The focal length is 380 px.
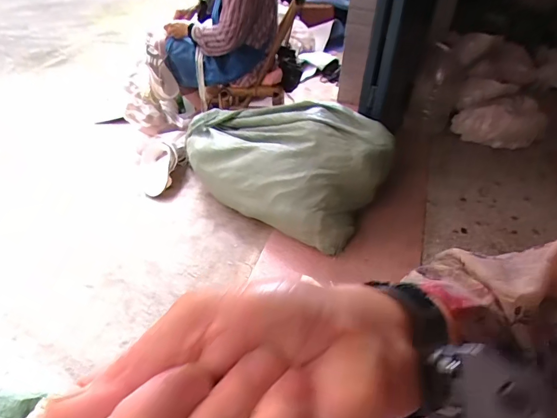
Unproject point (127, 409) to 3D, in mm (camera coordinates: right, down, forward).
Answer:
(-43, 57, 108)

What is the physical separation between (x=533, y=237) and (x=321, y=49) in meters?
2.011

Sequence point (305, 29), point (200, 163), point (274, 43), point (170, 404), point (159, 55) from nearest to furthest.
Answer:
point (170, 404) < point (200, 163) < point (159, 55) < point (274, 43) < point (305, 29)

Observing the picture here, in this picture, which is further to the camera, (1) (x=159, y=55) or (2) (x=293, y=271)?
(1) (x=159, y=55)

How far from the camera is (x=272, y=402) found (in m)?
0.110

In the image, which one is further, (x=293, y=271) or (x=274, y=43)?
(x=274, y=43)

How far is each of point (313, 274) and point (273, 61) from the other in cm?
114.9

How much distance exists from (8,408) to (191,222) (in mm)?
828

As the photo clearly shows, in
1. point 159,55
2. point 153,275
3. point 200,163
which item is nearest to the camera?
point 153,275

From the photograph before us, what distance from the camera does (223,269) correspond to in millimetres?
1221

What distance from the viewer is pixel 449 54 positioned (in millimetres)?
1782

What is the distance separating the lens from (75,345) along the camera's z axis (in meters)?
1.040

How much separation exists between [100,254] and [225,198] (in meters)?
0.470

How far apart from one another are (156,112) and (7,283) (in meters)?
0.855

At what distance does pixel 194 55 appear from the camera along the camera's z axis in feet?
5.310

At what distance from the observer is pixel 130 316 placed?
109.2 cm

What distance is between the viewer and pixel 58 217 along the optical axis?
1546mm

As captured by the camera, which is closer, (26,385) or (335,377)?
(335,377)

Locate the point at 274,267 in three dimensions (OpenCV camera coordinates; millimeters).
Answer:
(-13, 181, 1174)

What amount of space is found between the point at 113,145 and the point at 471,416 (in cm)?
191.8

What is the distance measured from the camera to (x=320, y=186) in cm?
115.6

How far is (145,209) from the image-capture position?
4.897 ft

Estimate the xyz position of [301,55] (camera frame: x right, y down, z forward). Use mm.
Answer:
(167, -1106, 2730)
